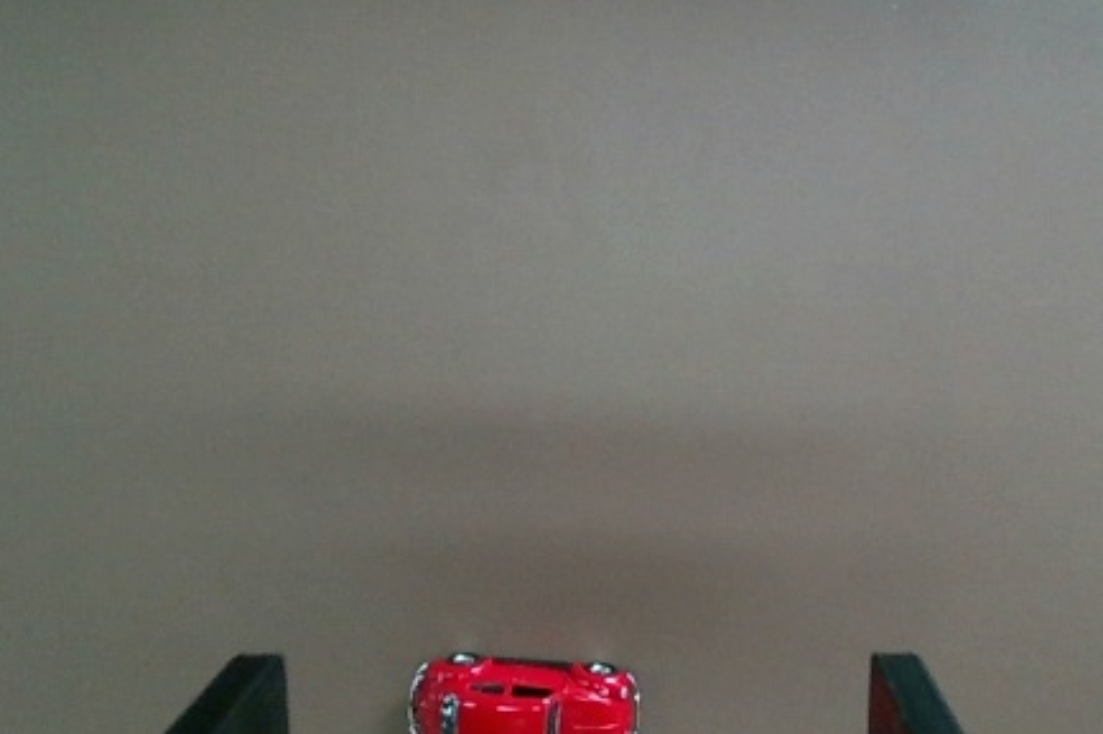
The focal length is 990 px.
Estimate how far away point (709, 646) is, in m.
0.500
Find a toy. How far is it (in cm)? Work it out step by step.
Location: (528, 712)
Edges: (408, 704), (637, 721)
Apparent size = sqrt((637 - 408)^2 + (721 - 704)^2) = 230 px
Actual size ≈ 11.2 cm
Depth = focal length * actual size / apparent size = 990 * 11.2 / 230 = 48.2 cm
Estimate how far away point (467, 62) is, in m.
0.499
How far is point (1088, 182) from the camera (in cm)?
49.9
